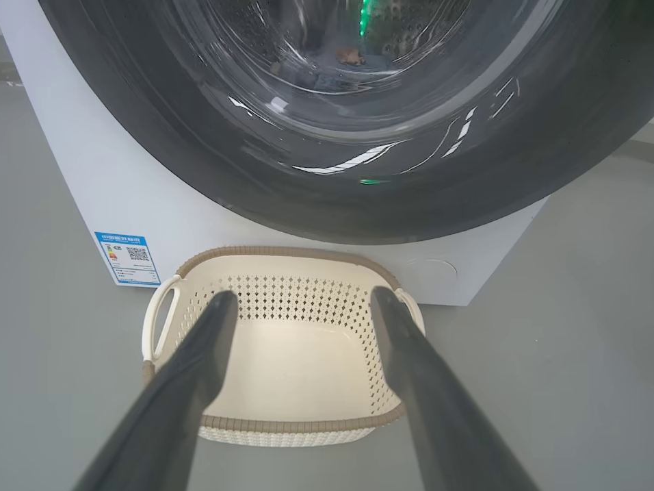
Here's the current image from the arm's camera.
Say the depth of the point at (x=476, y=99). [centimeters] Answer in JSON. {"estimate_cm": 29.6}
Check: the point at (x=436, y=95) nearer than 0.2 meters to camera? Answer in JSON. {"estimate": false}
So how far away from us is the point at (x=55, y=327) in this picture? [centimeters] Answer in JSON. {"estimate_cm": 43.4}
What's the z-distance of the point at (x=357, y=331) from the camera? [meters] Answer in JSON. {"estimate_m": 0.495}
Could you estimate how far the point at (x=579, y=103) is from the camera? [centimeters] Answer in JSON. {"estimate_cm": 27.3}
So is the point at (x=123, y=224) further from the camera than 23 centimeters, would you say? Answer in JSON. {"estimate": true}
